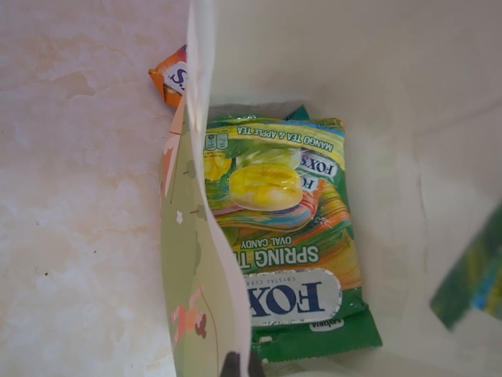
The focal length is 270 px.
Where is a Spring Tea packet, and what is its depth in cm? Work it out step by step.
Position in the image: (275, 163)
Edge pixels: (267, 118), (309, 357)
Apparent size = √((309 − 267)² + (357 − 118)²) = 243 px
True size ≈ 15.9 cm
Depth = focal length × true size / apparent size = 270 × 15.9 / 243 = 17.7 cm
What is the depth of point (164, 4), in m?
0.342
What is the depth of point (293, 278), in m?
0.184
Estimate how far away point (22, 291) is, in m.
0.255
